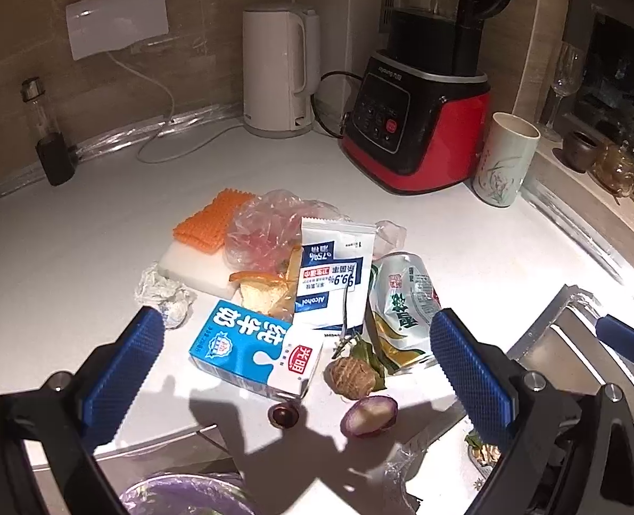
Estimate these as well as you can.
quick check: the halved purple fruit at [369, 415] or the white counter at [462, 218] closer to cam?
halved purple fruit
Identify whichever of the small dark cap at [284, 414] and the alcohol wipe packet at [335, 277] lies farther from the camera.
alcohol wipe packet
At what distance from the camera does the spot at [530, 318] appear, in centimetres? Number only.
34.7
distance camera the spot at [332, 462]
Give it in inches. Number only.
9.7
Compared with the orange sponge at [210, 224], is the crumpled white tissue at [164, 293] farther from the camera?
no
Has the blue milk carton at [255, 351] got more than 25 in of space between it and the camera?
no
